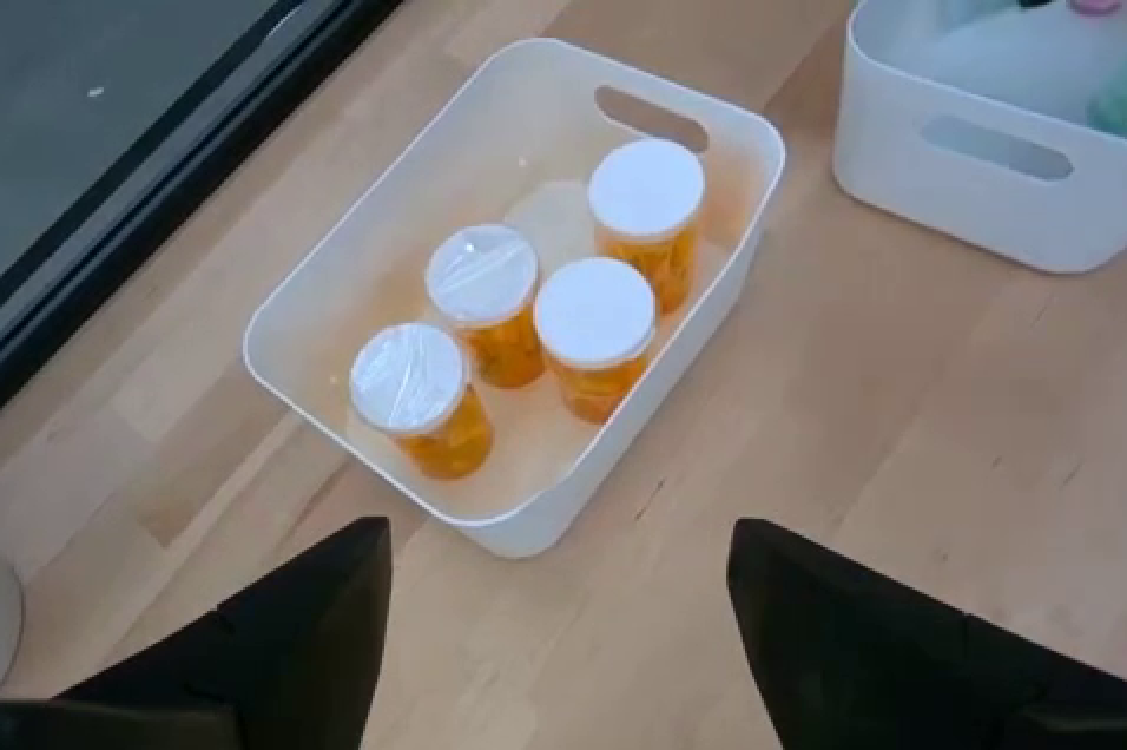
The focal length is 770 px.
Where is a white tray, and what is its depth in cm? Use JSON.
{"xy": [498, 161], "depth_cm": 37.4}
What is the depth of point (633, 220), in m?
0.301
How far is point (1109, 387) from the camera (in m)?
0.308
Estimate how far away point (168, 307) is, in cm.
42.9
